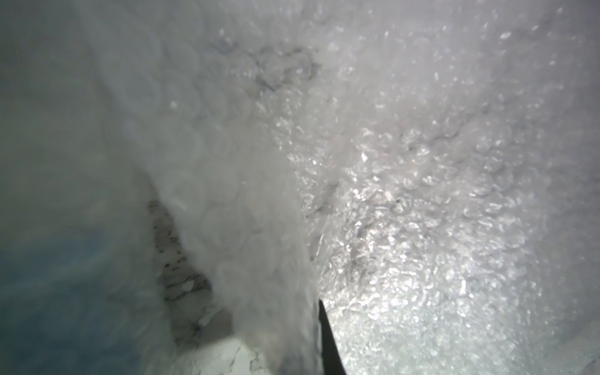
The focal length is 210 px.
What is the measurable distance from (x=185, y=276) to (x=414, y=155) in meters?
0.11

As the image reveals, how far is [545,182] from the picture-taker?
0.12m

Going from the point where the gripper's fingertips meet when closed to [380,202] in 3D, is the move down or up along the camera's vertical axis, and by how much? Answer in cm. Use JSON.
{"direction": "up", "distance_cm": 4.5}

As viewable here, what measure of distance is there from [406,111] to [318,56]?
0.144ft

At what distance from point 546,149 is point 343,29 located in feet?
0.42

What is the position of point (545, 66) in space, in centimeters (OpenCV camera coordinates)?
(11.8, -5.8, 10.4)

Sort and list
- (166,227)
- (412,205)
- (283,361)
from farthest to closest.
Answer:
(412,205), (166,227), (283,361)

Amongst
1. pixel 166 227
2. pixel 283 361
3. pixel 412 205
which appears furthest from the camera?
pixel 412 205

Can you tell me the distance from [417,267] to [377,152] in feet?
0.20

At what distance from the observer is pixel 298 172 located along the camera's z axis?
88 mm

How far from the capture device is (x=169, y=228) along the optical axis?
82 millimetres

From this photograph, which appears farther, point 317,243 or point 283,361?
point 317,243

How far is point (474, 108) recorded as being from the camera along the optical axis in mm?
100

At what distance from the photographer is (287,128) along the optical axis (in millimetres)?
84

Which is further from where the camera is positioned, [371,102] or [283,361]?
[371,102]

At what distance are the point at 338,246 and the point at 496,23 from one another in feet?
0.39

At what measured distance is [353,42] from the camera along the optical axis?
0.08 metres

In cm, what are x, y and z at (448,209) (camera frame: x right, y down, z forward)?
(7.2, 0.9, 10.8)

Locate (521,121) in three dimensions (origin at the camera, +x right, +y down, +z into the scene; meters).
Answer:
(0.110, -0.034, 0.108)

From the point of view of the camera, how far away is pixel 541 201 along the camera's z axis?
121mm

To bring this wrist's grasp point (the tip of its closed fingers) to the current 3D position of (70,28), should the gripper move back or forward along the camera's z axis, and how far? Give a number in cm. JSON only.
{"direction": "back", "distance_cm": 2.9}

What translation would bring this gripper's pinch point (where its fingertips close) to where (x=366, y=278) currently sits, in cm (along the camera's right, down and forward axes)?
(2.9, -1.0, 0.8)

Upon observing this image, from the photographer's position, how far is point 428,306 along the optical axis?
11.6cm

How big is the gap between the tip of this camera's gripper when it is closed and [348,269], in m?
0.03

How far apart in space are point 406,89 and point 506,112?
58mm

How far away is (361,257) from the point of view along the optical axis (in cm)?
10.1

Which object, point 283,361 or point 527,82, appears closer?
point 283,361
